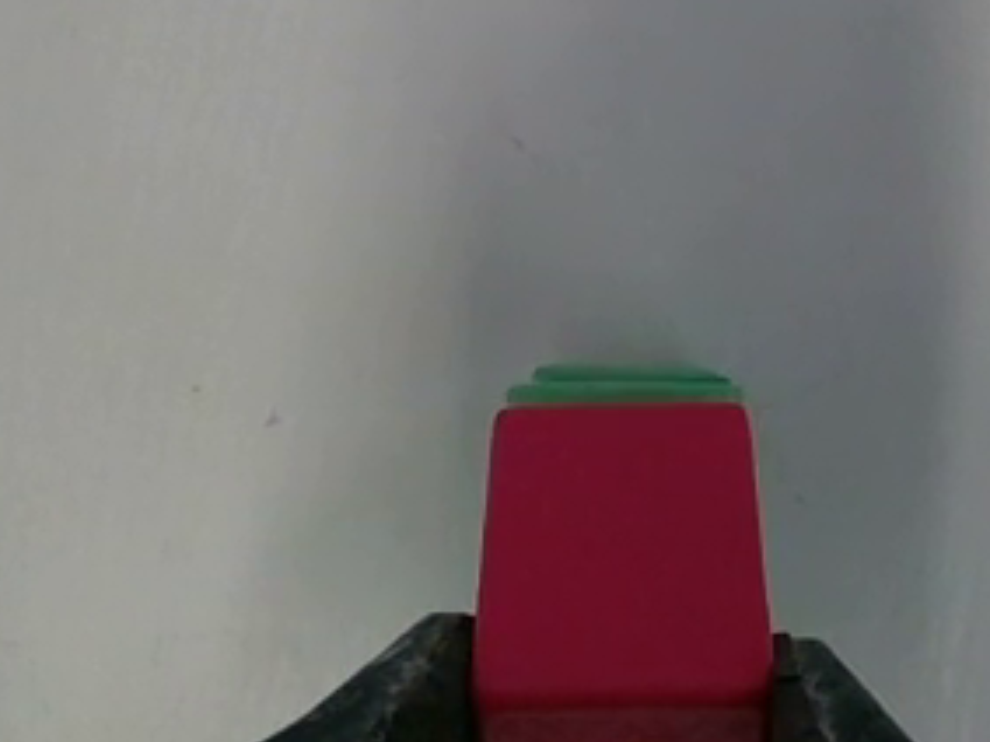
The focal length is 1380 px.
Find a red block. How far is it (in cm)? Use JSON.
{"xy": [624, 652], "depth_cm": 13.9}
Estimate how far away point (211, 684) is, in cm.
24.8
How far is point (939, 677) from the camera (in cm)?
24.9
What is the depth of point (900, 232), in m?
0.243
